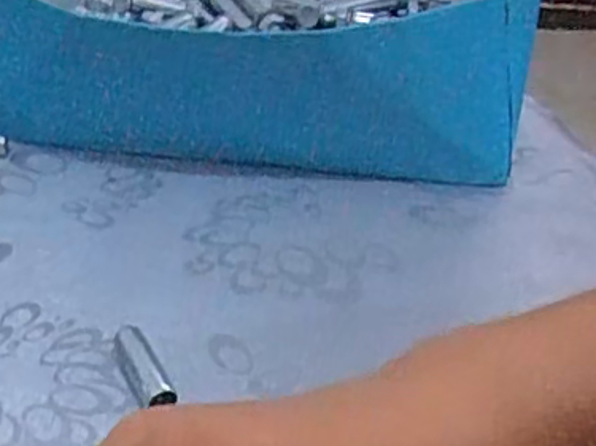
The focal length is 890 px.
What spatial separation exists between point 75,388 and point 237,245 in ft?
0.345

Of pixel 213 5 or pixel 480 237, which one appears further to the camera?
pixel 213 5

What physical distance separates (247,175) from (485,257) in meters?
0.126

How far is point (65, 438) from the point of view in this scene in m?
0.306

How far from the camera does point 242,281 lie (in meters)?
0.379

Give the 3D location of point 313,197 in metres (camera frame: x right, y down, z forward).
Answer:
(0.008, -0.013, 0.434)

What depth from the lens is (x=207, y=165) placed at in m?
0.456

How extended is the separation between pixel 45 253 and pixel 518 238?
211 mm

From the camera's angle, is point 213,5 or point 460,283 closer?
point 460,283

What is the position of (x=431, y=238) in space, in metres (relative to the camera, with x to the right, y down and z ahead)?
(0.060, 0.007, 0.408)

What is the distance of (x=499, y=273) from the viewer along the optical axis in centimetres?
38.5

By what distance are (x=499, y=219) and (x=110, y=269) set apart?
0.590 feet

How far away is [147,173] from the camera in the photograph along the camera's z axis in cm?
45.0

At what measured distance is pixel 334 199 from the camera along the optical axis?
433 millimetres

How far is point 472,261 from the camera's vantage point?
1.292ft

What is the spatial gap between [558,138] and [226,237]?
0.640 feet

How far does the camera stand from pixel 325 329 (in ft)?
1.166

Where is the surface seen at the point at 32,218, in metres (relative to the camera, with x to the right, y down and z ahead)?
(-0.125, -0.002, 0.417)

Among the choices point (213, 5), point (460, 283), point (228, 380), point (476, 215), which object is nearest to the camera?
point (228, 380)

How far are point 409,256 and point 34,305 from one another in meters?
0.160

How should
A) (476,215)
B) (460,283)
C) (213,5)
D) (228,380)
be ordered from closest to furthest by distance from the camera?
(228,380)
(460,283)
(476,215)
(213,5)

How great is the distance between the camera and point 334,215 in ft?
1.382

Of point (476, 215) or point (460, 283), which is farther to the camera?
point (476, 215)
